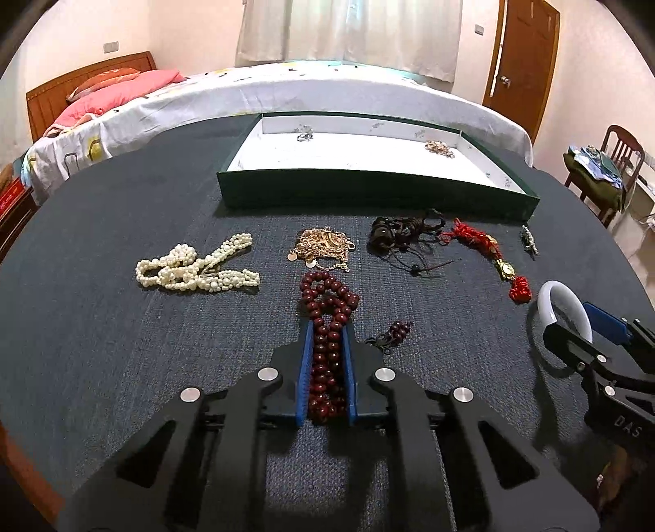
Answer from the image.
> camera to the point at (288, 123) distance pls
About 33.4 cm
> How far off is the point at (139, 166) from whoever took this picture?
About 28.2 cm
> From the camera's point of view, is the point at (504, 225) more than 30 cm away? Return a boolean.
False
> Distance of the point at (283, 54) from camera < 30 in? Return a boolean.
False
